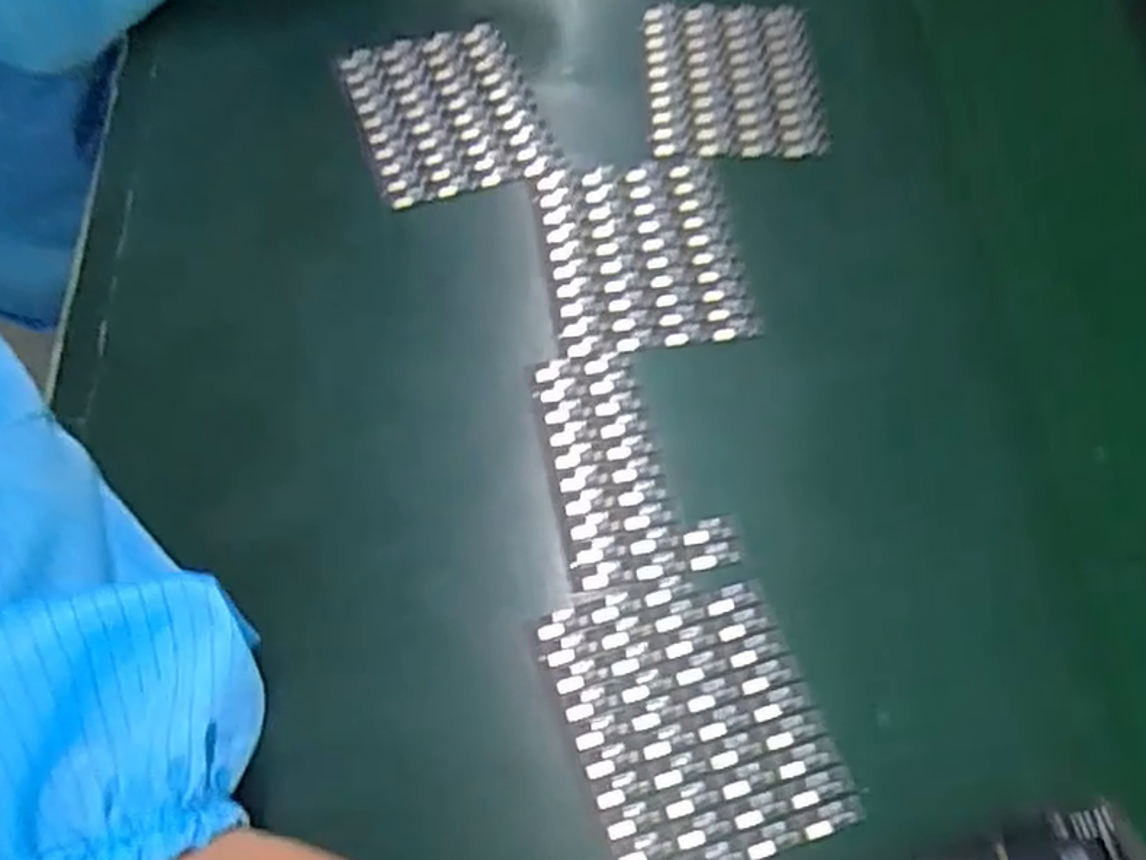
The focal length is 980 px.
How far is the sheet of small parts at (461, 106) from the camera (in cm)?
46.0
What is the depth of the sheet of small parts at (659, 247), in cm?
42.3
